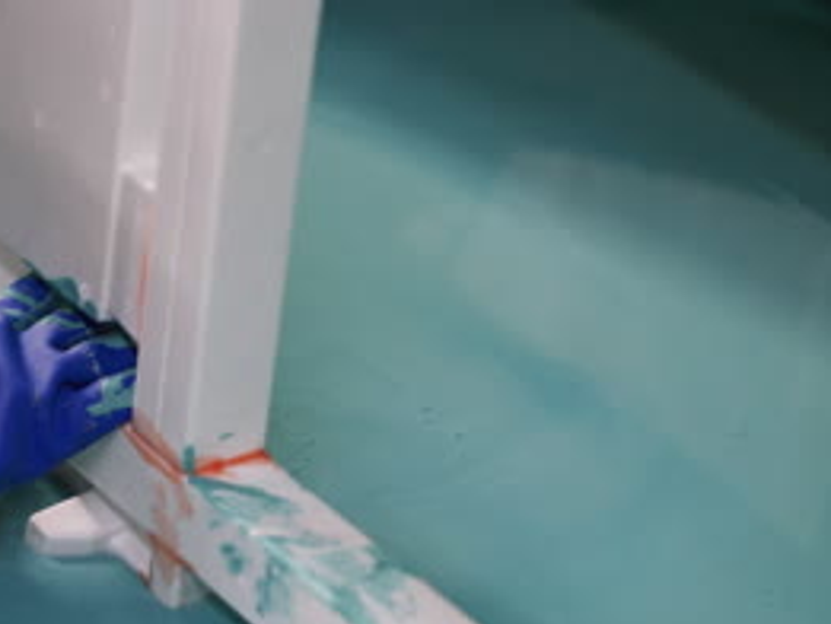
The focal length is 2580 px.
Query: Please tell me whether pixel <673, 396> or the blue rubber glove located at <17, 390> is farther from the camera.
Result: pixel <673, 396>
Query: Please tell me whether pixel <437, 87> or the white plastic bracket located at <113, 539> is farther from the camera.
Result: pixel <437, 87>
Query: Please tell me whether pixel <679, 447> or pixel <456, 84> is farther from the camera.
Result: pixel <456, 84>
